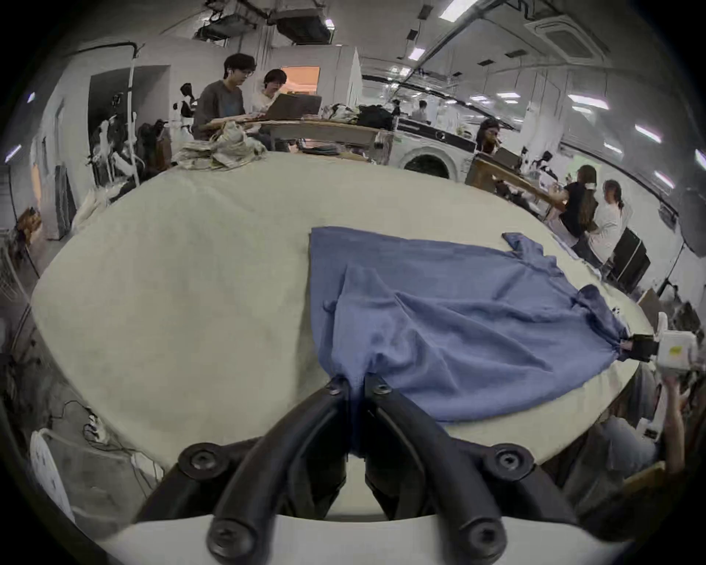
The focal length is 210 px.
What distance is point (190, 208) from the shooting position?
0.334 meters

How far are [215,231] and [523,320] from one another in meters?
0.478

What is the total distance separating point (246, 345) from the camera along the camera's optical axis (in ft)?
0.564

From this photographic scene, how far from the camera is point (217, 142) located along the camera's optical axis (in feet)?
1.818

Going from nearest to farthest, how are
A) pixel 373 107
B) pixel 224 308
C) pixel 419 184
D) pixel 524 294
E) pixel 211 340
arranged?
pixel 211 340
pixel 224 308
pixel 524 294
pixel 419 184
pixel 373 107

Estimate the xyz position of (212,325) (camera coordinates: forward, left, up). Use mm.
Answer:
(177, 141, -42)

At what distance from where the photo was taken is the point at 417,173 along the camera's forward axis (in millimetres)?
905

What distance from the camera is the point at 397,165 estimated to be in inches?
49.89

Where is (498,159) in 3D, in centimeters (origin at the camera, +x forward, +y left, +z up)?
(138.5, -131.1, 112.0)

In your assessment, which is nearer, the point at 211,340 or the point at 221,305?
the point at 211,340

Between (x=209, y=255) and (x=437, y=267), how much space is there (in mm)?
316

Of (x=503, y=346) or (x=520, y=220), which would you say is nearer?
(x=503, y=346)

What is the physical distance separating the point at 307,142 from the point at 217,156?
5.119ft

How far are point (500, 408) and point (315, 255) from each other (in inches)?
10.55

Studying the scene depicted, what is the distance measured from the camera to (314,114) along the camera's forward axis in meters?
1.262

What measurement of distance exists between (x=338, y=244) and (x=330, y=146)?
1950 millimetres

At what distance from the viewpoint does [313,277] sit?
0.237m

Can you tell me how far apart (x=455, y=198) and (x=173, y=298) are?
2.714 ft

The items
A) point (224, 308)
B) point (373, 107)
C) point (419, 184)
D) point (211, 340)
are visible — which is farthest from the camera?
point (373, 107)

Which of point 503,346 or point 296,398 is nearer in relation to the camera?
point 296,398

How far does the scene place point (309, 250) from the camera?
0.279 meters

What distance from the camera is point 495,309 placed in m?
0.217

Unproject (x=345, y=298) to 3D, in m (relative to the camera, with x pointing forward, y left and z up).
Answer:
(0.202, 0.007, -0.015)
